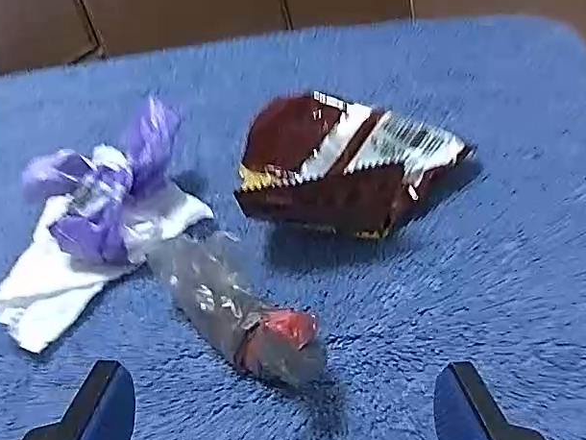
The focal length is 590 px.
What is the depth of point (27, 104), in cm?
46.6
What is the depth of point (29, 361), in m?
0.256
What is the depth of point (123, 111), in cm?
40.9
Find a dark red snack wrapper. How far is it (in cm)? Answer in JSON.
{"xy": [354, 183], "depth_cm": 24.2}
